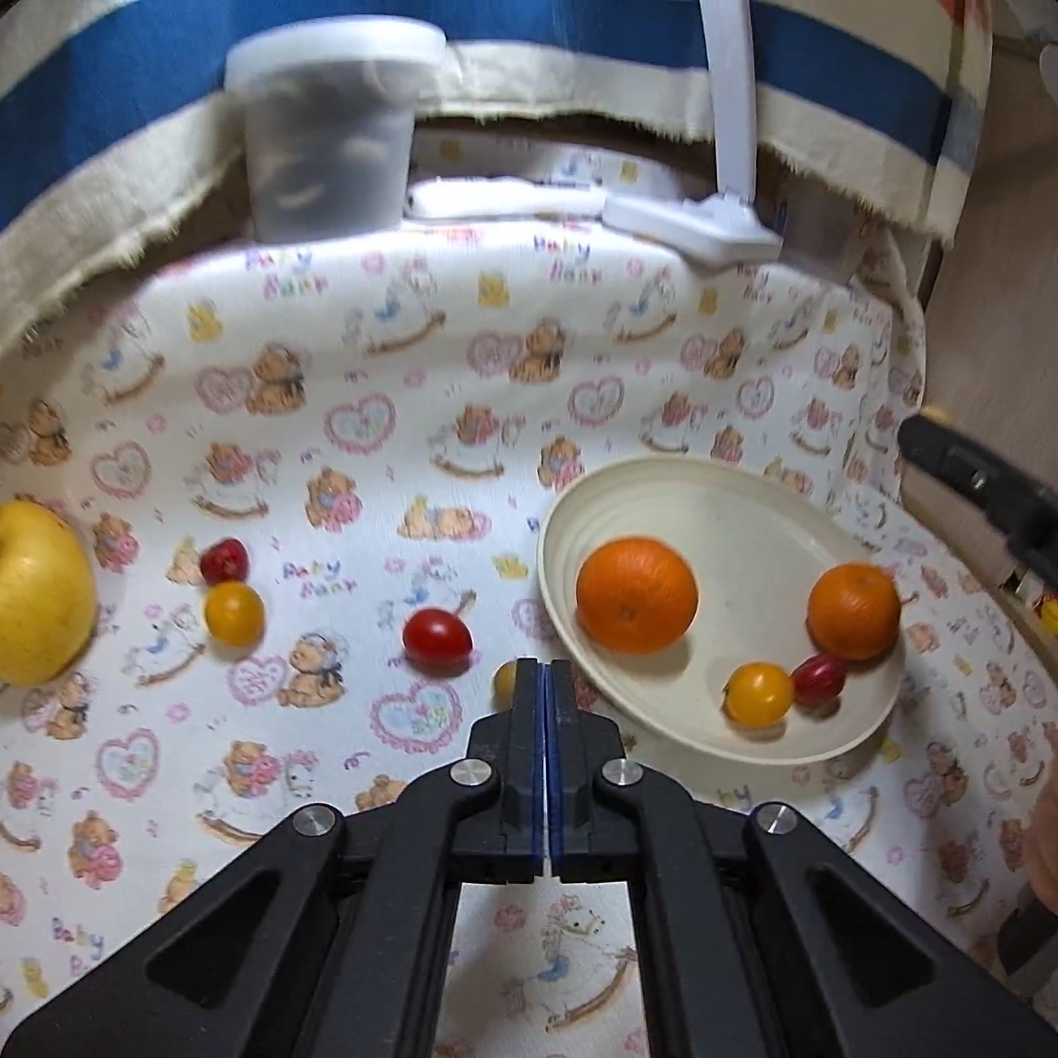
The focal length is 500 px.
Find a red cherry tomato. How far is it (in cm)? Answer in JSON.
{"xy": [435, 637], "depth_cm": 19.3}
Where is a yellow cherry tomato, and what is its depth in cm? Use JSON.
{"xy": [761, 692], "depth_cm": 17.7}
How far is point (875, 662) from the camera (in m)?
0.205
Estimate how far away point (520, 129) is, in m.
0.250
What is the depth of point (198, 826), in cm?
13.2
